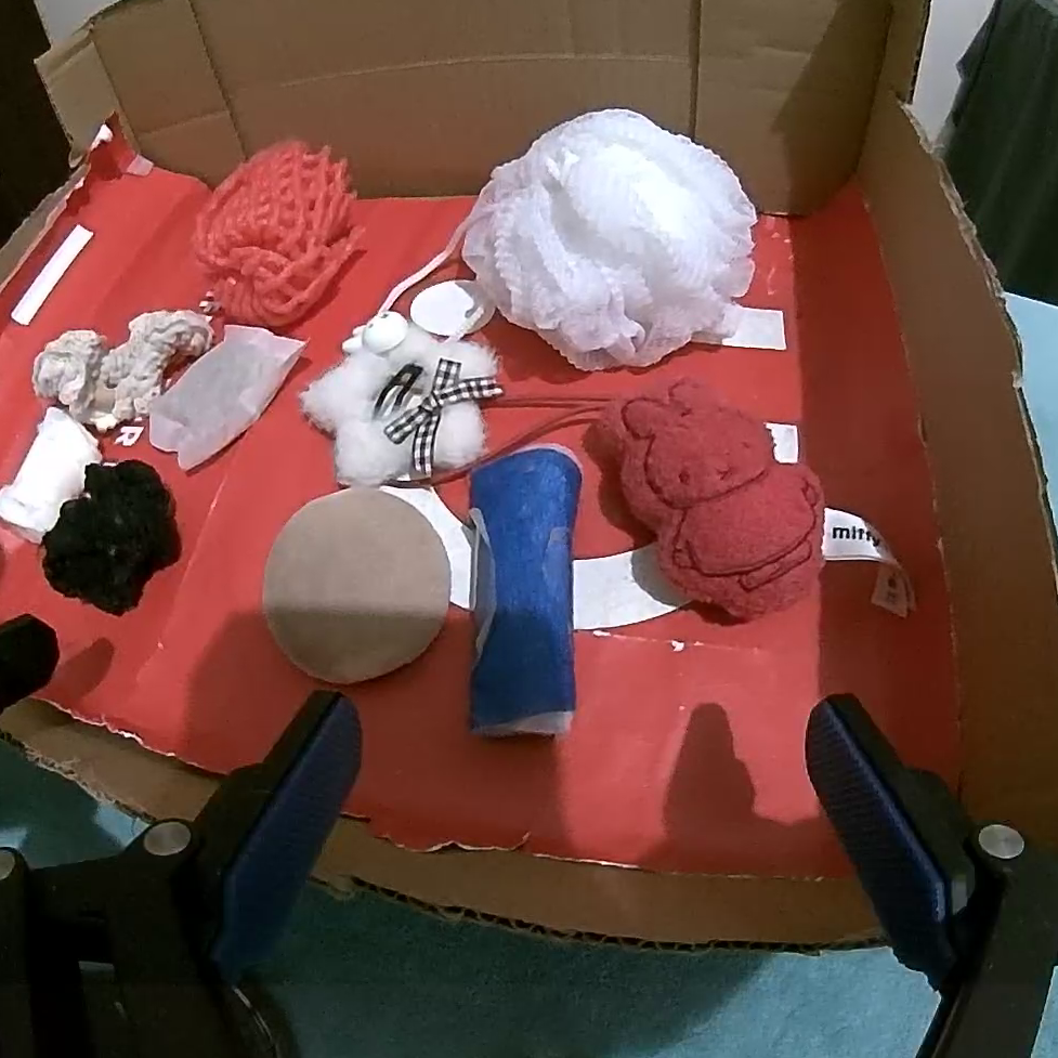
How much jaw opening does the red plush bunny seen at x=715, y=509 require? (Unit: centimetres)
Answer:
about 4 centimetres
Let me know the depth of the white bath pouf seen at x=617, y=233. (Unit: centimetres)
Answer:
about 17 centimetres
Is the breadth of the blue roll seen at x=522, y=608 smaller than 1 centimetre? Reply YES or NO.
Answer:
NO
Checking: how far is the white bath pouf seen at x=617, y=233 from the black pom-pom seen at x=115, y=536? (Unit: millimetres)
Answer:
about 165 millimetres
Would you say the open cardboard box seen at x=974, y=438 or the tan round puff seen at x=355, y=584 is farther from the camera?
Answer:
the tan round puff
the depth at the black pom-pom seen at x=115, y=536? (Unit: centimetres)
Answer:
about 16 centimetres
